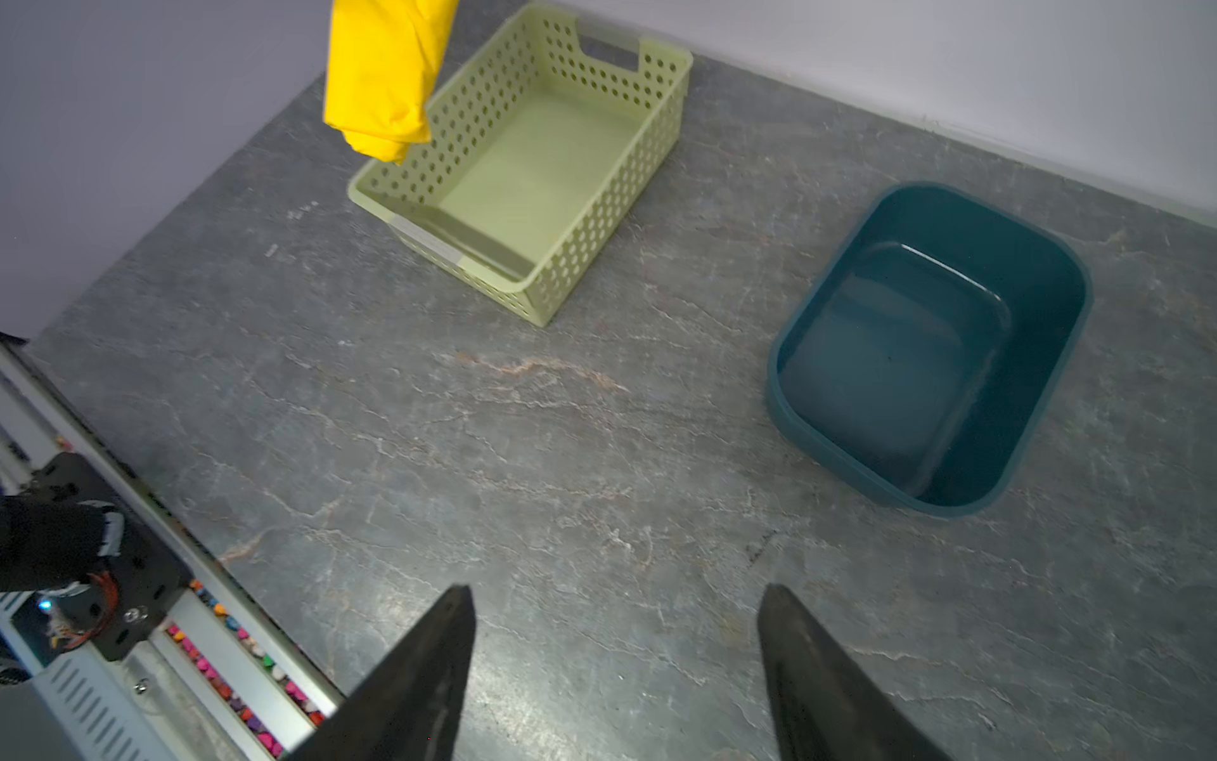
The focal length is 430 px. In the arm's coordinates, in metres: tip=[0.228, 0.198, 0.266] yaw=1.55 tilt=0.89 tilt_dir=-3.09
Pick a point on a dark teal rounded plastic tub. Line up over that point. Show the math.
Dark teal rounded plastic tub: at (923, 350)
Going straight down, the gripper lands at: (640, 582)
Gap right in the picture: about 0.249 m
Gap up in the picture: about 0.168 m
Picture right, in the arm's axes = (cos(yaw), sin(yaw)) = (cos(1.55), sin(1.55)) = (0.021, 1.000)
Picture up, in the arm's axes = (-sin(yaw), cos(yaw)) = (-1.000, 0.021)
Move = gap right * picture right + gap up * picture up = 0.249 * (0.021, 1.000) + 0.168 * (-1.000, 0.021) = (-0.163, 0.253) m
Goal = tip + move = (0.228, 0.198) + (-0.163, 0.253) = (0.065, 0.451) m
Distance to move = sqrt((-0.163)^2 + 0.253^2) = 0.301 m
Already lined up (within 0.02 m)? 0.301 >= 0.02, so no
